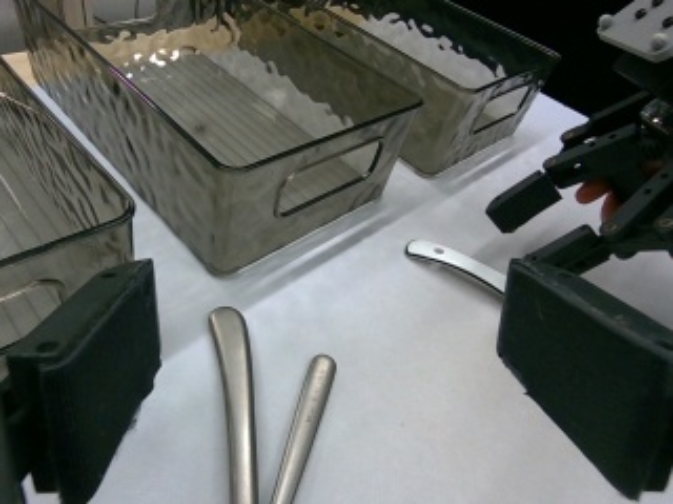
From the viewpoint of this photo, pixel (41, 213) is 24.7 cm away.
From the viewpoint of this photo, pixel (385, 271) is 28.8 cm away.
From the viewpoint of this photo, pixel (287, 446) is 19.8 cm away.
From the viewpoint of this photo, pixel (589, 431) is 7.9 cm away.
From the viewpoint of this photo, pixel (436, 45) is 47.7 cm away.
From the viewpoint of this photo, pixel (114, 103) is 25.0 cm away.
